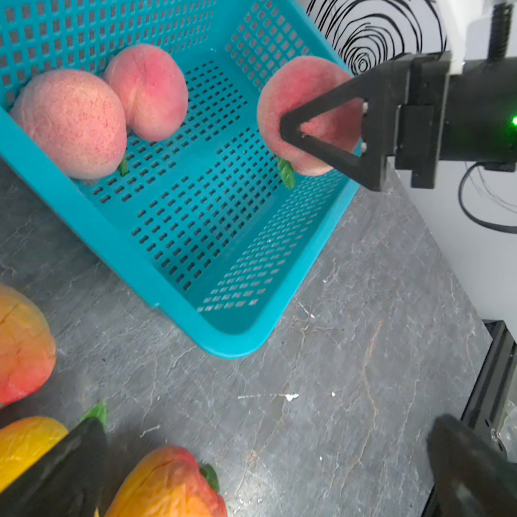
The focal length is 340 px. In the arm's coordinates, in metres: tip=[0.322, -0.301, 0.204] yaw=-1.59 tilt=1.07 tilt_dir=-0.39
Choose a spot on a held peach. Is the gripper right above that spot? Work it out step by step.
Held peach: pixel (302, 89)
Spot straight below the gripper: (110, 431)
Gap right in the image ≈ 0.052 m
Gap up in the image ≈ 0.196 m
Image right, in the arm's axes = (cos(yaw), sin(yaw)) = (cos(-1.59), sin(-1.59)) = (-0.019, -1.000)
Image up, in the arm's axes = (-sin(yaw), cos(yaw)) = (1.000, -0.019)
Move = gap right * image right + gap up * image up = 0.052 * (-0.019, -1.000) + 0.196 * (1.000, -0.019) = (0.195, -0.056) m
Goal = tip + move = (0.322, -0.301) + (0.195, -0.056) = (0.517, -0.357) m
Length of the move = sqrt(0.195^2 + (-0.056)^2) = 0.203 m
Lined up (within 0.02 m)? 0.203 >= 0.02, so no
